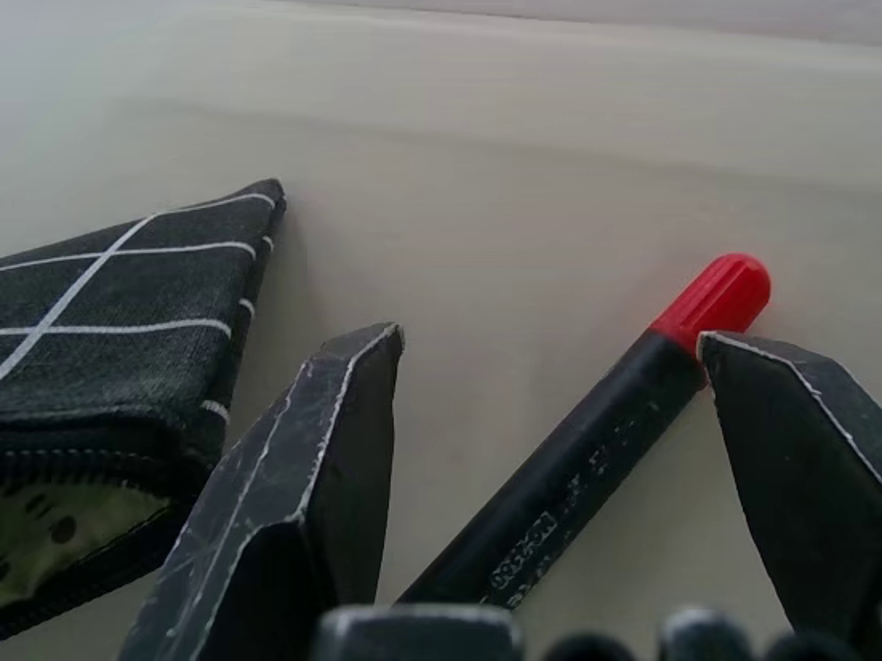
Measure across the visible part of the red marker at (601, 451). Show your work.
Real span: about 1.6 cm
Edge pixels: (565, 418), (627, 475)
Span in the image = sqrt((627 - 565)^2 + (475 - 418)^2) = 84 px
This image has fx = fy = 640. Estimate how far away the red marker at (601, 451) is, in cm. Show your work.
Depth = focal length * real span / span in the image = 640 * 1.6 / 84 = 12.2 cm
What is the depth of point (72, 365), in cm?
11.9
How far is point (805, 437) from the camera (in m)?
0.071
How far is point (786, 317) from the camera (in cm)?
14.3
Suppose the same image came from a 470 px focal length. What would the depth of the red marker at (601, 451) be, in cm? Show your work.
Depth = focal length * real span / span in the image = 470 * 1.6 / 84 = 9.0 cm
